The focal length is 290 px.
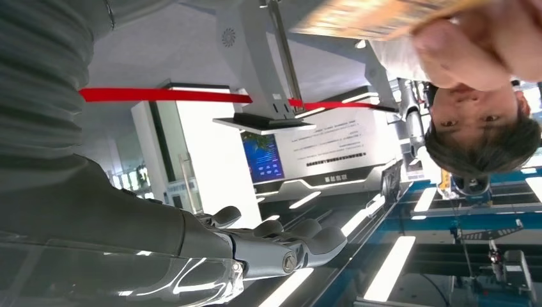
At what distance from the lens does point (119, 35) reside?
2206mm
